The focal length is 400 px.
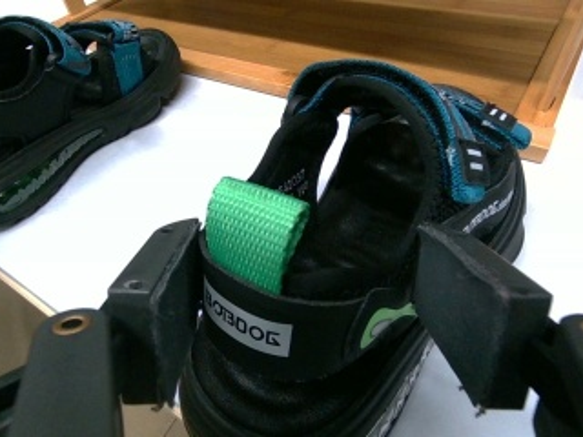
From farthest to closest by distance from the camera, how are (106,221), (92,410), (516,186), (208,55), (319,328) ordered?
(208,55) > (106,221) > (516,186) > (319,328) > (92,410)

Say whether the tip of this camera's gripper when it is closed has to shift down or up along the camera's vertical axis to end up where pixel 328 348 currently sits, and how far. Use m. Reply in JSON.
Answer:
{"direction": "down", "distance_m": 0.019}

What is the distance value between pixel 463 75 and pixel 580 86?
6.8cm

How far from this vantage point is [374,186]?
166 millimetres

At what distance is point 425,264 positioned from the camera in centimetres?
8.5

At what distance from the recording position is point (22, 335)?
30.8 centimetres

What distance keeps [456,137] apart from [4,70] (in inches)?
9.78

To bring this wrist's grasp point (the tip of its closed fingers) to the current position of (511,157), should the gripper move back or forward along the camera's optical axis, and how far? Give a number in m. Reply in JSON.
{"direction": "forward", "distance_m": 0.026}

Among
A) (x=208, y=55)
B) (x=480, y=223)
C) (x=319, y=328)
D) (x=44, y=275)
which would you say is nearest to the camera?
(x=319, y=328)

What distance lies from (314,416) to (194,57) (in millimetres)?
291

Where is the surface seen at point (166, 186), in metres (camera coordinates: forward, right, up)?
(0.228, -0.073, 0.019)

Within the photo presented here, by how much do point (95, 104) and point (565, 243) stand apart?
0.265m

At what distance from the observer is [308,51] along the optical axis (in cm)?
31.1

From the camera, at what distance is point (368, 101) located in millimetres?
109

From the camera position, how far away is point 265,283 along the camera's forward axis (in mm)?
71

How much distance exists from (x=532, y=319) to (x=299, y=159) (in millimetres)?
80

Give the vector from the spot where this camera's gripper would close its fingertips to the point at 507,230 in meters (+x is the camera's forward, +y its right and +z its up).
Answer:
(0.040, 0.078, 0.002)

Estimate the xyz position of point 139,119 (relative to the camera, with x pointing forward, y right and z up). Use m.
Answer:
(0.263, -0.104, 0.067)

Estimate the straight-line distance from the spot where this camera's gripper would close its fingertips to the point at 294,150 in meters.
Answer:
0.029

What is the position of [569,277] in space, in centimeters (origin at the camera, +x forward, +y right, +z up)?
(16.8, 11.3, -2.4)

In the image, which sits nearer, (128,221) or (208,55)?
(128,221)

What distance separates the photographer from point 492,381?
0.225 ft

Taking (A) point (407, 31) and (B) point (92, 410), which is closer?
(B) point (92, 410)

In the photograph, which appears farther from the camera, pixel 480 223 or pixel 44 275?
pixel 44 275

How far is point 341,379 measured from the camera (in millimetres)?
114

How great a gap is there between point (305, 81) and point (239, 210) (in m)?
0.061

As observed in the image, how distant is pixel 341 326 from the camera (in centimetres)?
7.5
